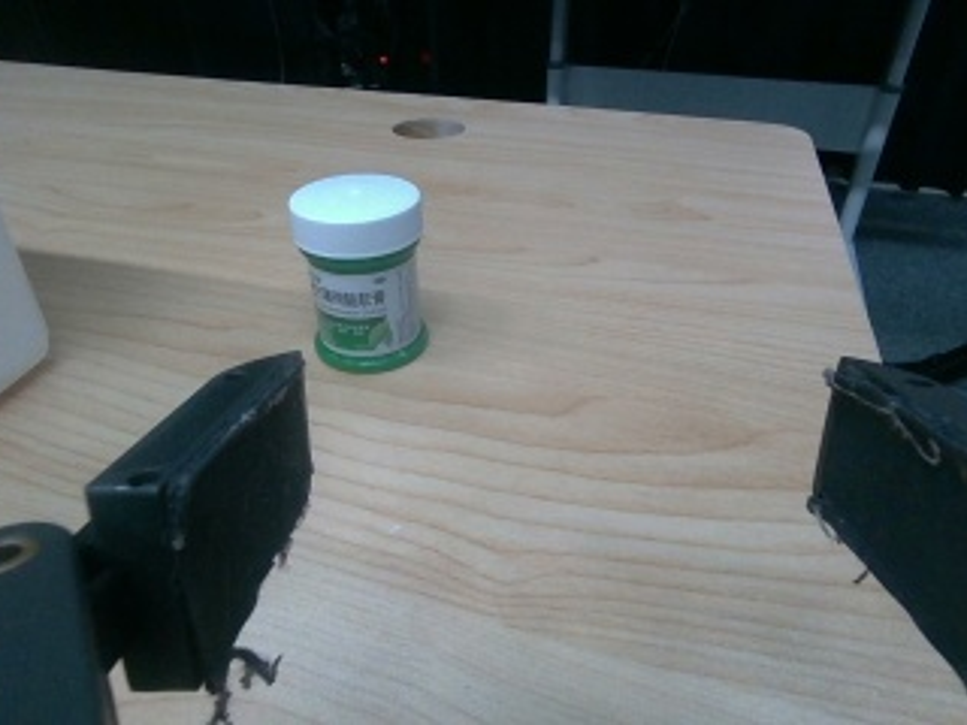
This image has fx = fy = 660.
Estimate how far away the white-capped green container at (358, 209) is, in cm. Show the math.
Physical size ≈ 6.1 cm
Edges: (353, 175), (362, 368)
Apparent size = √((362 − 353)² + (368 − 175)²) = 193 px
Distance = focal length × physical size / apparent size = 660 × 6.1 / 193 = 20.9 cm
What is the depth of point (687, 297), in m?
0.260
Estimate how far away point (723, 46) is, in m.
1.810
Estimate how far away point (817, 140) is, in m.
1.496
